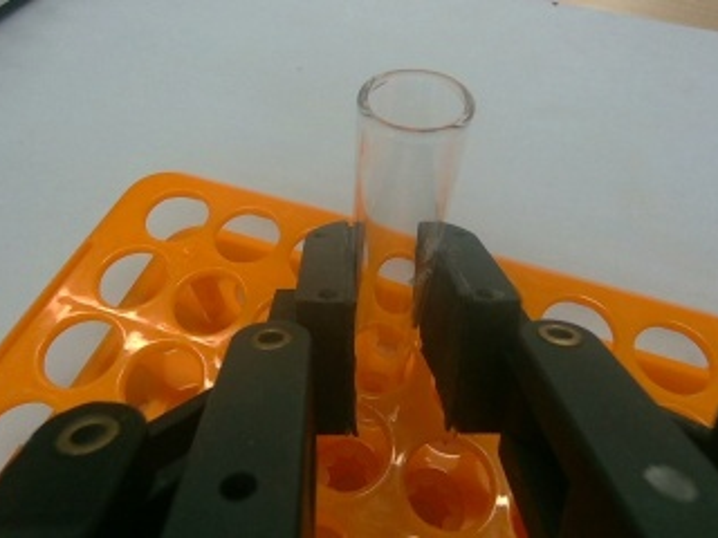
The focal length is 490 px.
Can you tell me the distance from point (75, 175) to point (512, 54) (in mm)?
230

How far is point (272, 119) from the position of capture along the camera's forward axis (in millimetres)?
235

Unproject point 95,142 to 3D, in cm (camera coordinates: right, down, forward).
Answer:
(-12.3, -5.9, 22.4)

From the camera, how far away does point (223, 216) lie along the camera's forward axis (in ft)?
0.453

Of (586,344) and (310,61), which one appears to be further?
(310,61)

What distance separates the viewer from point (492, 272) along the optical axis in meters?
0.084

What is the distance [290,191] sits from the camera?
0.209 metres

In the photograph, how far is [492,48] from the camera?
0.891 feet

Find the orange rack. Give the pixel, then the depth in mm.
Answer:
(135, 326), 118 mm

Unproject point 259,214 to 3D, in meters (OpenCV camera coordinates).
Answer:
(-0.029, -0.016, 0.139)

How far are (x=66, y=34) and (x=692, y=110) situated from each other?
1.111ft

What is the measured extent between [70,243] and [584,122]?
0.779 feet

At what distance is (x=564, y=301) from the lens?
126 millimetres

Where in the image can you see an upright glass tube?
(413, 169)

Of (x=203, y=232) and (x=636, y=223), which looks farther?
(x=636, y=223)

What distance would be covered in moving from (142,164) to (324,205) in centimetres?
8.6

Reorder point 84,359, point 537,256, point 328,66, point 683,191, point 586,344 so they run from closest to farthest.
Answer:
point 586,344
point 84,359
point 537,256
point 683,191
point 328,66

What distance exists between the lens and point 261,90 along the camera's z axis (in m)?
0.247

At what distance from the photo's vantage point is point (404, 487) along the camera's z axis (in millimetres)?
101
